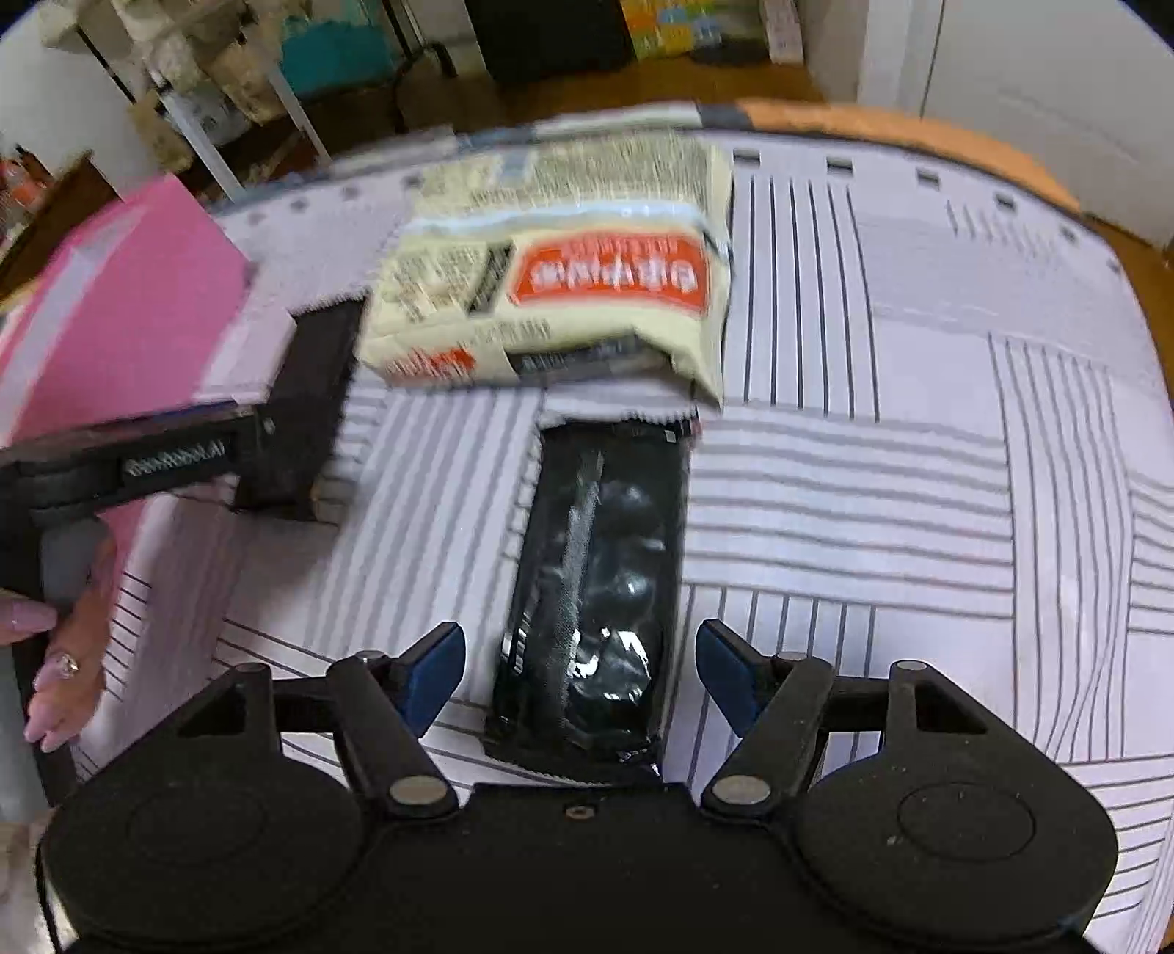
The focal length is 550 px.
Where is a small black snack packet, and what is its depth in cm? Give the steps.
Position in the image: (585, 664)
Endpoints: (515, 584), (675, 604)
Size in the image = √((675 - 515)² + (604 - 584)²) = 161 px
Actual size ≈ 4.4 cm
Depth = focal length · actual size / size in the image = 550 · 4.4 / 161 = 15.0 cm
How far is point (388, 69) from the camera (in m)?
1.025
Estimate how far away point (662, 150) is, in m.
0.207
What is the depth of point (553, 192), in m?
0.207
